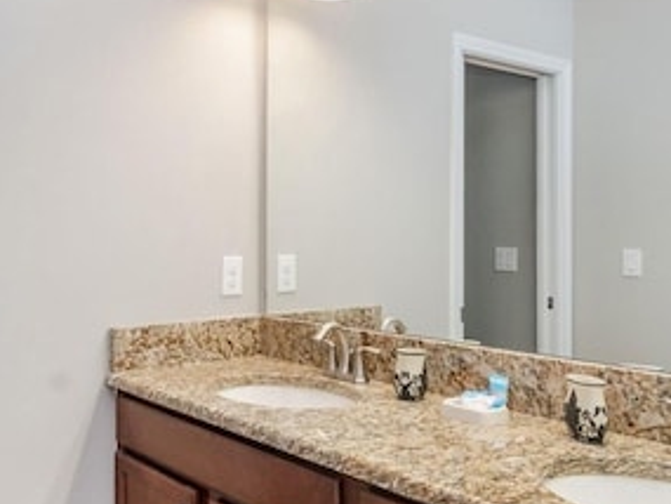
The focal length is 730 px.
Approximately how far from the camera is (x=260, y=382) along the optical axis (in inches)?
77.4

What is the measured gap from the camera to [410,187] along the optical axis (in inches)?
81.9

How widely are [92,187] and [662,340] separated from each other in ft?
4.48

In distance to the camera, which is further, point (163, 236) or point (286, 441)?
point (163, 236)

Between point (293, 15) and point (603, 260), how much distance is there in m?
1.17

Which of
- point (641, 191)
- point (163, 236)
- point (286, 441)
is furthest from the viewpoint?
point (163, 236)

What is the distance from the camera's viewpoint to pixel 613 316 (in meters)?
1.60

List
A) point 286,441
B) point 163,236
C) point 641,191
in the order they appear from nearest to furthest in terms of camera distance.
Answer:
1. point 286,441
2. point 641,191
3. point 163,236

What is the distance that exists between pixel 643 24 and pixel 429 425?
0.93m

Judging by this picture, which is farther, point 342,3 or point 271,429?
point 342,3

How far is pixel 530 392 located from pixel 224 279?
37.2 inches

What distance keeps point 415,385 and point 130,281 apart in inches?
32.0

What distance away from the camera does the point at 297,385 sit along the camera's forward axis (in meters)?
1.97

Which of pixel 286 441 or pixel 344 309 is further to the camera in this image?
pixel 344 309

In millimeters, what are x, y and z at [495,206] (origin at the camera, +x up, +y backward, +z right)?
(111, -1879, 382)

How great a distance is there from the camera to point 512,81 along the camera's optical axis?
1.81m

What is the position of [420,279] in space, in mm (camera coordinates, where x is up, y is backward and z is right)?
(-75, -2015, 217)

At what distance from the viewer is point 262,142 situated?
2.26 metres

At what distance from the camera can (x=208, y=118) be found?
213cm

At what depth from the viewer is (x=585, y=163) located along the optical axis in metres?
1.69

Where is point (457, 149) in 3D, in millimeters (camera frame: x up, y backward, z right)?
(265, -1979, 306)

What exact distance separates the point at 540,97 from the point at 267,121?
0.84m

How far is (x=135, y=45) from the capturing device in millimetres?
1960
